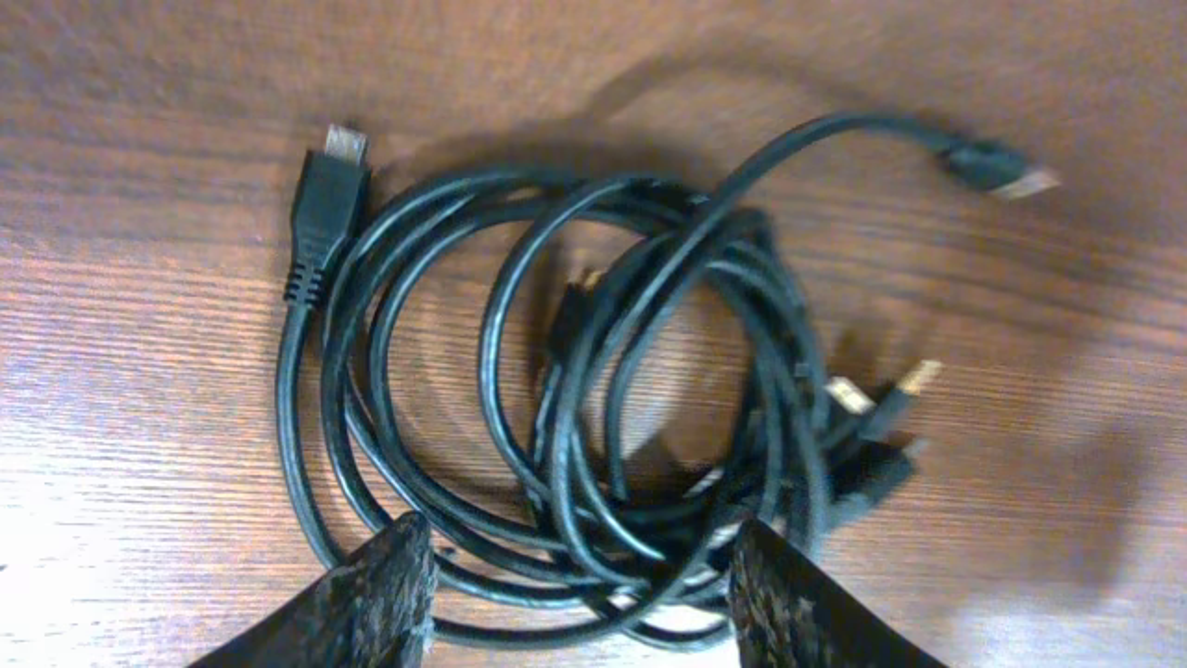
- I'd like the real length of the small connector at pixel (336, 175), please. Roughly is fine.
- 0.05 m
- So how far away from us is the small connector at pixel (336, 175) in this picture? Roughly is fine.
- 0.15 m
